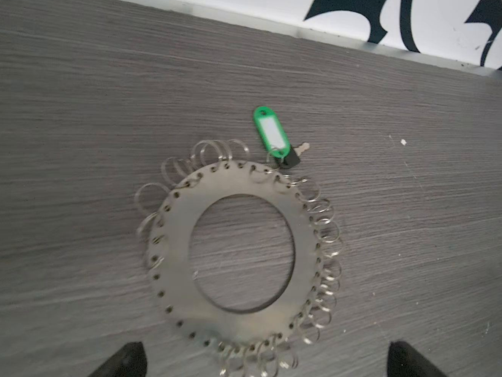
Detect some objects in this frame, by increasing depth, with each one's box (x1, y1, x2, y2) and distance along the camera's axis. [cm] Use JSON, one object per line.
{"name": "metal ring plate", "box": [147, 161, 322, 345], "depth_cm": 17.9}
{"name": "small metal ring", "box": [322, 255, 342, 282], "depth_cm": 22.5}
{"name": "green key tag", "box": [253, 106, 291, 159], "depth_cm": 22.5}
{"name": "small metal ring", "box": [306, 198, 333, 214], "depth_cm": 23.6}

